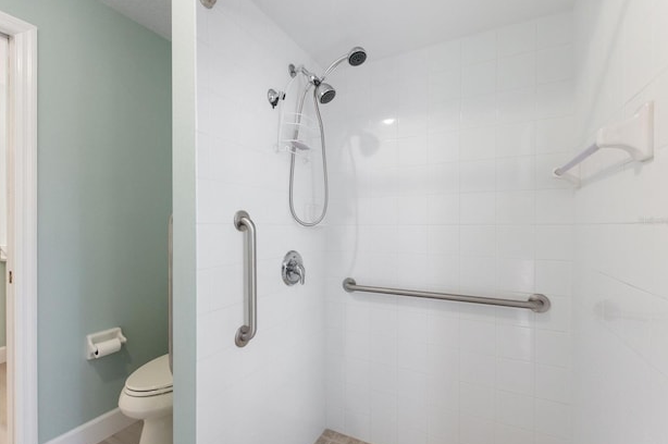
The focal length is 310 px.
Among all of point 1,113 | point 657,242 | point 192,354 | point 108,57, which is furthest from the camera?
point 1,113

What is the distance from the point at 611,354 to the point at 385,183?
1103 millimetres

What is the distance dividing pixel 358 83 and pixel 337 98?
0.14m

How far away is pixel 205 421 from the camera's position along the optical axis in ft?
3.38

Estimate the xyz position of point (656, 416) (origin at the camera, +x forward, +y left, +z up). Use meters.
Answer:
(0.64, -0.67, -0.40)

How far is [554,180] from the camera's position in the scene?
4.40ft

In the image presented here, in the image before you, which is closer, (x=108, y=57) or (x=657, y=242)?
(x=657, y=242)

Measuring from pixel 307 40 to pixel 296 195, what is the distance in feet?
2.60

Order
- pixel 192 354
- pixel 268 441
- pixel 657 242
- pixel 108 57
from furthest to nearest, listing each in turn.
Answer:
pixel 108 57, pixel 268 441, pixel 192 354, pixel 657 242

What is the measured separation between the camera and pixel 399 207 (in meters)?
1.63

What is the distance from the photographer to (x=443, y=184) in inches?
60.7

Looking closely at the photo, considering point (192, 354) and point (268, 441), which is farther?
point (268, 441)

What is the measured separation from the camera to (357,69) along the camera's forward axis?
1729 mm

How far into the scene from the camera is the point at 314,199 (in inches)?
68.5

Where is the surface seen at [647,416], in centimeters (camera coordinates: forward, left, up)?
(68, -69, -42)

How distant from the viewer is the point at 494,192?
145 cm

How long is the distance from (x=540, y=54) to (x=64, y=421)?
289 cm

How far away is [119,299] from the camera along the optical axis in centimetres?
178

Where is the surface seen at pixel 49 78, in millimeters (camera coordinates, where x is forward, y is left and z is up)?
(1475, 1396, 702)

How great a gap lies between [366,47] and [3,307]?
3.52m

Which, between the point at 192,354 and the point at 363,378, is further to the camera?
the point at 363,378

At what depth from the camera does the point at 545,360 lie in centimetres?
136

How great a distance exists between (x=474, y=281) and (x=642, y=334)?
2.59 ft
